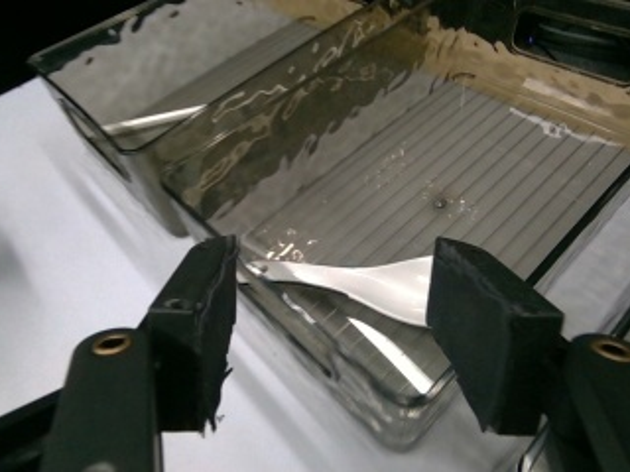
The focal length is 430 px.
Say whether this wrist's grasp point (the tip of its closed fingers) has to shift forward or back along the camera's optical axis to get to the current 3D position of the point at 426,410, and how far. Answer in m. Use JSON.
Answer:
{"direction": "forward", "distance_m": 0.021}

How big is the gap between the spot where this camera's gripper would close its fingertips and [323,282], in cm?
11.7

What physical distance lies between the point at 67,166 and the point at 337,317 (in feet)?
0.84

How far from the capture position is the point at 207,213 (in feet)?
0.86

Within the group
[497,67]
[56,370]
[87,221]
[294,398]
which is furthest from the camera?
[497,67]

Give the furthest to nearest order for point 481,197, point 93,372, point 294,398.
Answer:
point 481,197
point 294,398
point 93,372

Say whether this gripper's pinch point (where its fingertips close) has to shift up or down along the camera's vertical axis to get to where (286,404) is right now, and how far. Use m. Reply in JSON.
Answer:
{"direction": "down", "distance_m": 0.074}

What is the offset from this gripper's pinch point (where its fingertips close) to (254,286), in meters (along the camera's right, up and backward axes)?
(-0.027, -0.014, -0.059)

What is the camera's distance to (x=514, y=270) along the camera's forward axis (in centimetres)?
23.3

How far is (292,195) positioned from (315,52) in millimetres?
91

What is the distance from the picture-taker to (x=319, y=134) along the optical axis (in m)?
0.29

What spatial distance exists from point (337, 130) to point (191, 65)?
0.17 m

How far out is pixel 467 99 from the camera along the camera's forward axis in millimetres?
324

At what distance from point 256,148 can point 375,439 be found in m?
0.17

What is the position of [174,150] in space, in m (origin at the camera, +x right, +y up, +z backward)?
(-0.076, 0.046, -0.227)

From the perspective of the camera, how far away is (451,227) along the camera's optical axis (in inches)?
10.04

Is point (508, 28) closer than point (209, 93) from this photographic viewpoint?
Yes

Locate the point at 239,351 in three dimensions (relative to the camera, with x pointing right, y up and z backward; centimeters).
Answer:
(-4.0, -6.1, -22.3)

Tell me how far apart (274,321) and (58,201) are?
0.707 feet

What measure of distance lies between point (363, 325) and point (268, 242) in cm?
7.9

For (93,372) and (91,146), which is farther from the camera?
(91,146)

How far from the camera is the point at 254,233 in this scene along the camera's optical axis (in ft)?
0.88

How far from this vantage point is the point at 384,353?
0.21 metres

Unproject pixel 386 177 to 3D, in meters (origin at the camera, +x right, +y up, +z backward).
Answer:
(0.047, 0.038, -0.285)

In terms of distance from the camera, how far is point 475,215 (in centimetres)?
25.8

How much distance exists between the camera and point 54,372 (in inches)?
8.96
